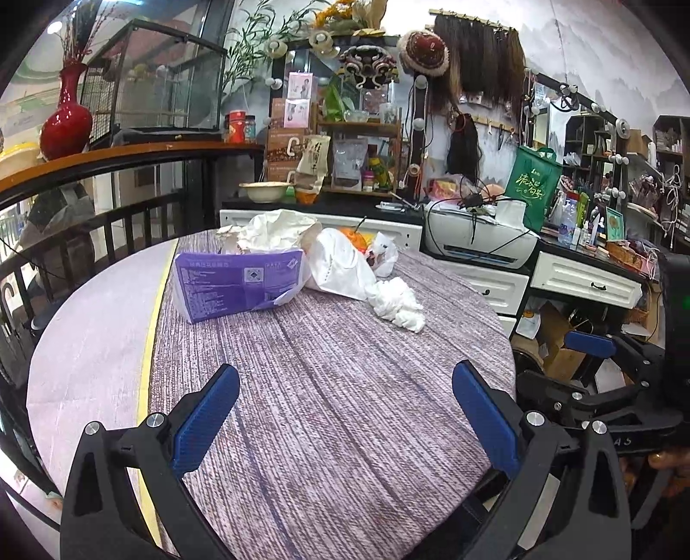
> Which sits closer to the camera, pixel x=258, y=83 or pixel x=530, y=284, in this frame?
pixel x=530, y=284
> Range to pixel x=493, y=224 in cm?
74.8
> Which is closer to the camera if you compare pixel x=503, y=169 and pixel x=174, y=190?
pixel x=503, y=169
